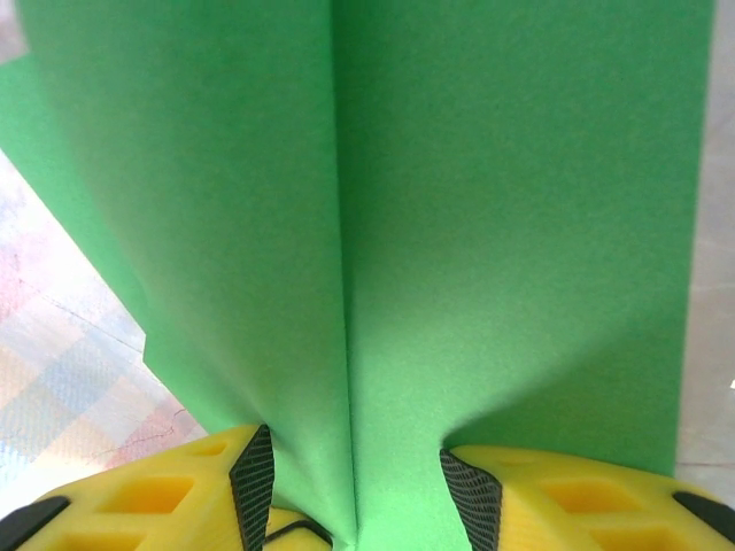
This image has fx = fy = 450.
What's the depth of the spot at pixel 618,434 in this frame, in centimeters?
~6.6 centimeters
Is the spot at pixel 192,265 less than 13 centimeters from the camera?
yes
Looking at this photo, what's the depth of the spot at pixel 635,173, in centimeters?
~4.8 centimeters
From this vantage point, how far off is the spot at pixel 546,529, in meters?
~0.056 meters
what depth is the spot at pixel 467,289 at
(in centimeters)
~6.3 centimeters
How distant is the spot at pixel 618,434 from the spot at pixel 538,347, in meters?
~0.019 meters
